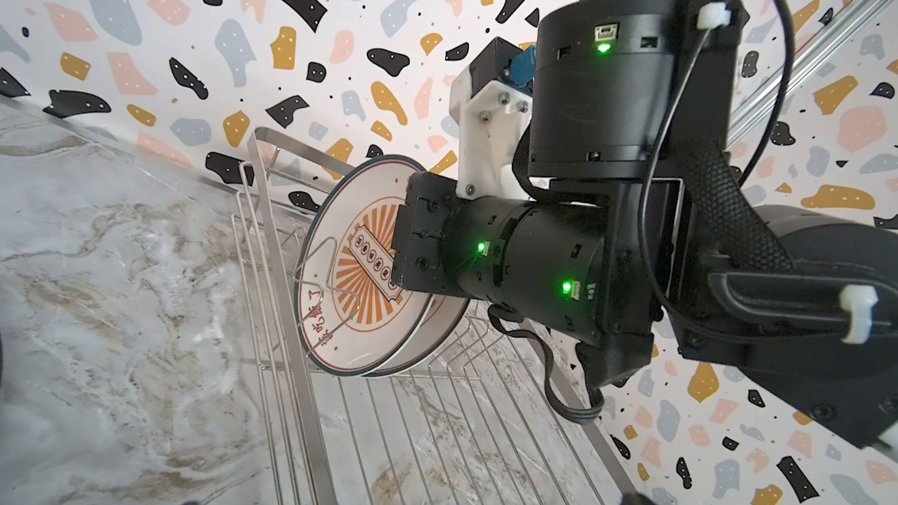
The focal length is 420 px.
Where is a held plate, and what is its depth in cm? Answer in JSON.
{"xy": [357, 295], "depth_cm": 34.9}
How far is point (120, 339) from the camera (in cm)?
28.5
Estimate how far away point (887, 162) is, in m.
0.566
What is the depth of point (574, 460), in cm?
55.4
